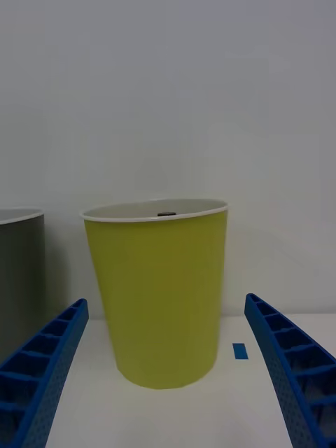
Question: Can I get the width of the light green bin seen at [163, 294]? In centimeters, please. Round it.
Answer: 16 cm

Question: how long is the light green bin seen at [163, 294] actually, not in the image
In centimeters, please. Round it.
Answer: 28 cm

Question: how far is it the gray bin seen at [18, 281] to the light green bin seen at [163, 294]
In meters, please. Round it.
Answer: 0.21 m

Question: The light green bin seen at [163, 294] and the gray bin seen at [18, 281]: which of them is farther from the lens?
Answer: The gray bin

